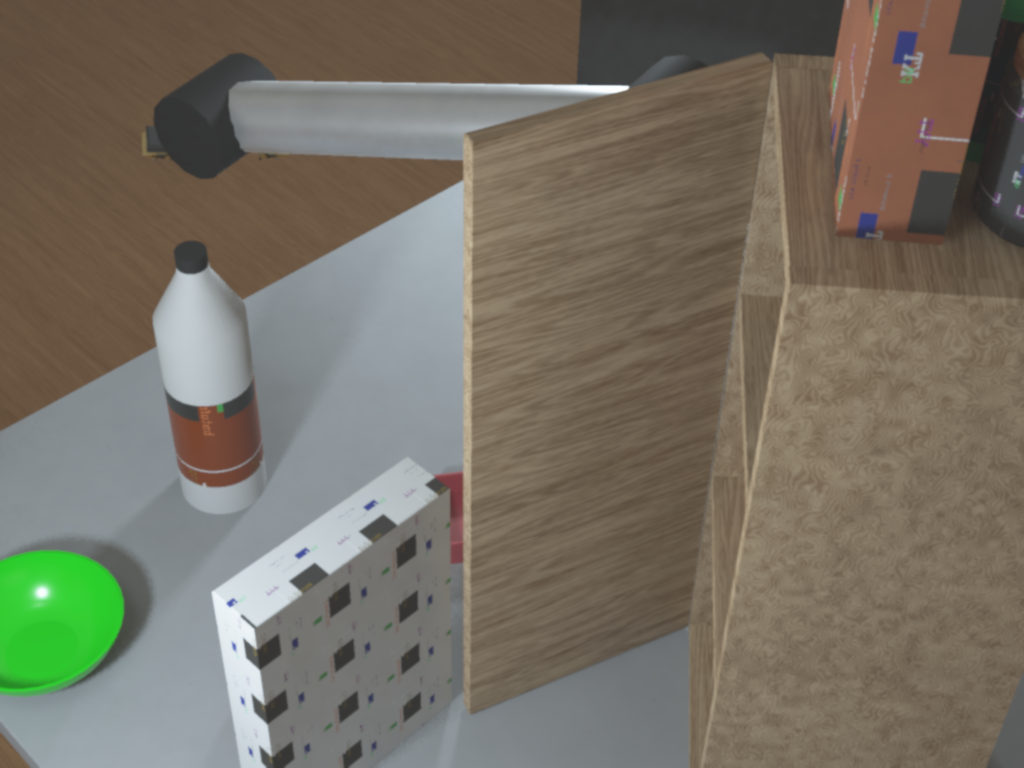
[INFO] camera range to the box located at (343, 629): 4.3 ft.
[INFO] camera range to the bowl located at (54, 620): 5.2 ft.
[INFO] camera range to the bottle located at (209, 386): 5.1 ft.
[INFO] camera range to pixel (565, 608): 4.8 ft.
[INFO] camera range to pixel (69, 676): 4.8 ft.
